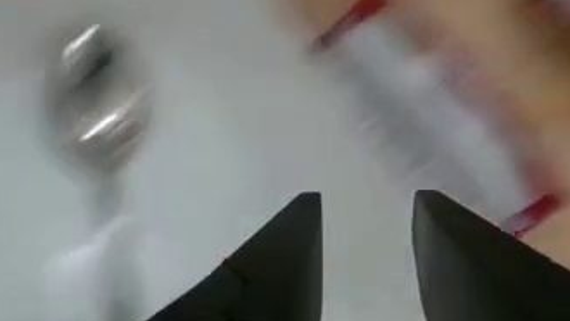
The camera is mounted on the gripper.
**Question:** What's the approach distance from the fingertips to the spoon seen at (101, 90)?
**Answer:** 14.3 cm

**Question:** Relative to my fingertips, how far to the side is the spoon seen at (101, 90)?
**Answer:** Left by 11.1 cm

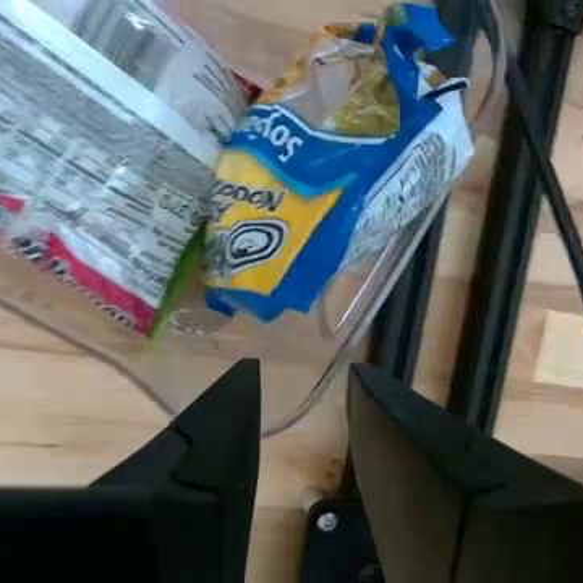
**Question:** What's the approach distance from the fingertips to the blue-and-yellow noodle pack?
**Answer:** 7.3 cm

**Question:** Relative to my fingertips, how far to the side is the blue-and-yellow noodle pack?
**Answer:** Right by 1.8 cm

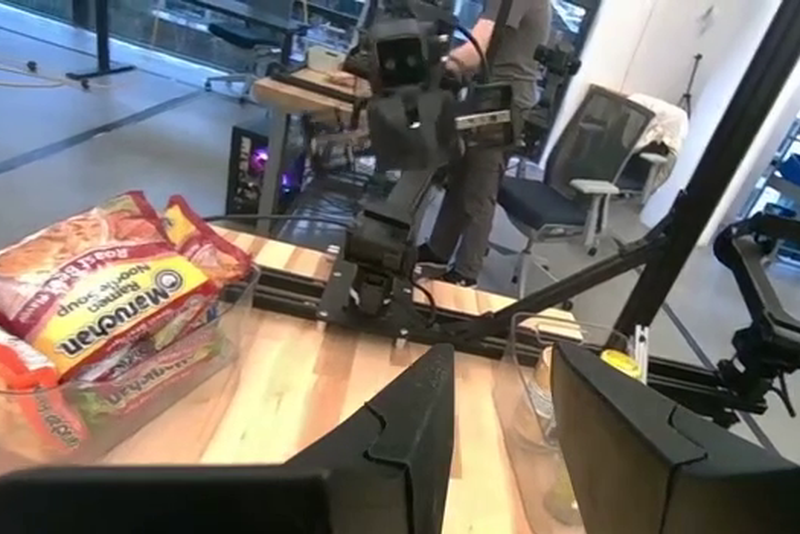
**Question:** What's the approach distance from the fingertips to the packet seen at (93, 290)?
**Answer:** 25.4 cm

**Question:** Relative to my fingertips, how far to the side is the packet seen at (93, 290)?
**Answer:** Left by 29.8 cm

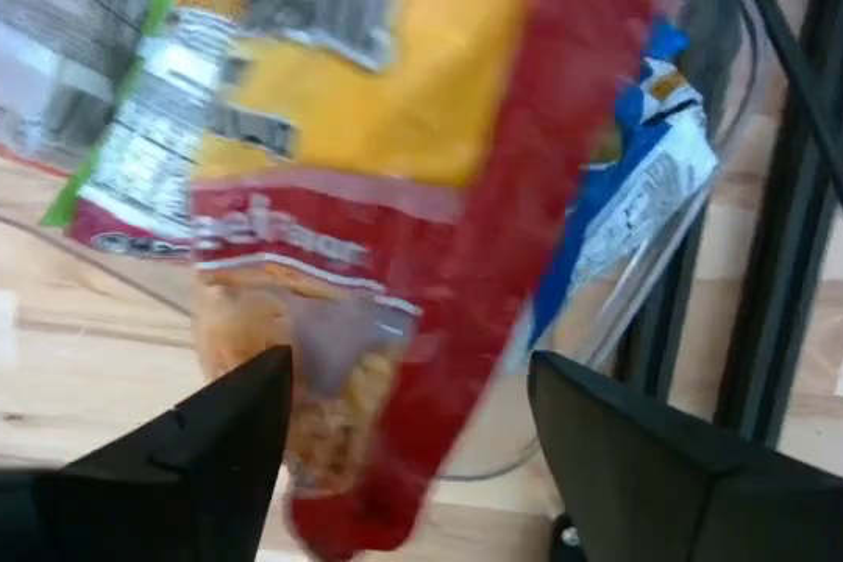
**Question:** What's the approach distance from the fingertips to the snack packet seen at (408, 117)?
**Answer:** 2.3 cm

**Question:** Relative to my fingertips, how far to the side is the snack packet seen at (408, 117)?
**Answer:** Left by 0.1 cm

